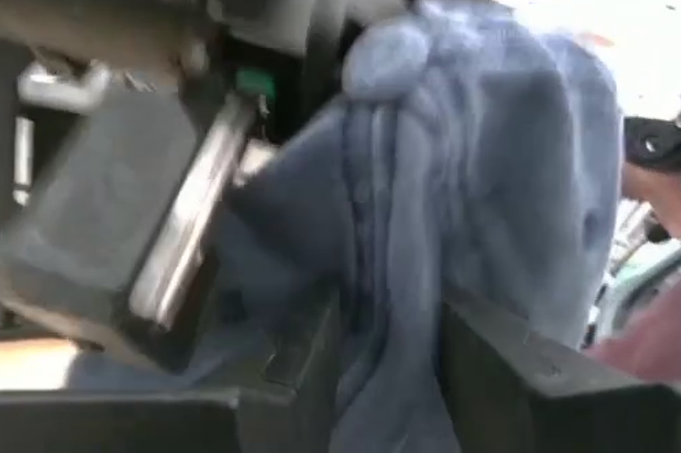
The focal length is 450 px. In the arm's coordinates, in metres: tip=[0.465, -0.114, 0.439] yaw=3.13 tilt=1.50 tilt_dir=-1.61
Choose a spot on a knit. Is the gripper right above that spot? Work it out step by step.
Knit: pixel (400, 236)
Where the gripper would land: (376, 288)
Error right in the image ≈ -0.004 m
Error up in the image ≈ -0.013 m (measured parallel to the ground, though from here the point appears above the landing spot)
Image right, in the arm's axes = (cos(yaw), sin(yaw)) = (cos(3.13), sin(3.13)) = (-1.000, 0.012)
Image up, in the arm's axes = (-sin(yaw), cos(yaw)) = (-0.012, -1.000)
Move = error right × image right + error up × image up = -0.004 × (-1.000, 0.012) + (-0.013) × (-0.012, -1.000) = (0.004, 0.013) m
Target = tip + move = (0.465, -0.114) + (0.004, 0.013) = (0.469, -0.101) m
Distance to move = √(0.004² + 0.013²) = 0.014 m
Lined up (within 0.02 m)? 0.014 < 0.02, so yes
